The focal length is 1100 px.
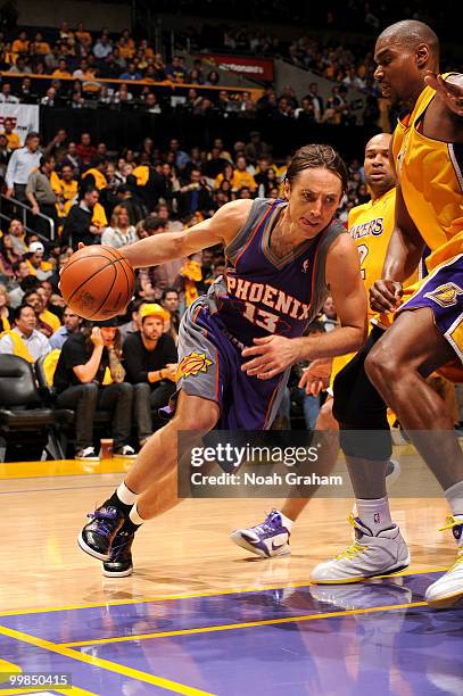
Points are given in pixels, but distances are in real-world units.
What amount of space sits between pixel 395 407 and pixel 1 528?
299 centimetres

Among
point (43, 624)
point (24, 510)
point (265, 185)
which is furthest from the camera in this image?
point (265, 185)

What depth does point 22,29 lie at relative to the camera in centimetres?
2111

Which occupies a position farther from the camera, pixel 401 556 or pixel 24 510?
pixel 24 510

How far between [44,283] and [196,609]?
25.3ft

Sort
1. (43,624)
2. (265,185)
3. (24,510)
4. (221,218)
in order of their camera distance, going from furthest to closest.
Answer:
1. (265,185)
2. (24,510)
3. (221,218)
4. (43,624)

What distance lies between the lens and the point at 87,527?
4551 mm

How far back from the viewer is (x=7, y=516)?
6305 millimetres

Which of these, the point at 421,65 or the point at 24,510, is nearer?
the point at 421,65

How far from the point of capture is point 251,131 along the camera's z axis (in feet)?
62.8

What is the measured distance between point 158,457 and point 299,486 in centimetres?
125

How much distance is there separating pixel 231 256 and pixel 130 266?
43 centimetres

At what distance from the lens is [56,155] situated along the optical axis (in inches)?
627

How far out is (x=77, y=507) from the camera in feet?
21.9

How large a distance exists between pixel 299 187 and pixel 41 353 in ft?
20.0

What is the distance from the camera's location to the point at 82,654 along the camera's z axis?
3.30 m

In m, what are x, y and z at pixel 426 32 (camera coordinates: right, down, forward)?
(0.74, -1.20, 4.16)

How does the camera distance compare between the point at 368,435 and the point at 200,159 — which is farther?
the point at 200,159

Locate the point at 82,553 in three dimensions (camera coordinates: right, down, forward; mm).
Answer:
(-706, 973, 5203)

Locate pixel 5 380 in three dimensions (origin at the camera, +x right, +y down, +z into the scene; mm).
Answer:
(-1922, 275, 9320)

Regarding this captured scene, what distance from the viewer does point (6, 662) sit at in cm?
318

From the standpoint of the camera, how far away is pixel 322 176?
4.29 m

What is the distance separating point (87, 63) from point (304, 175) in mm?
15908
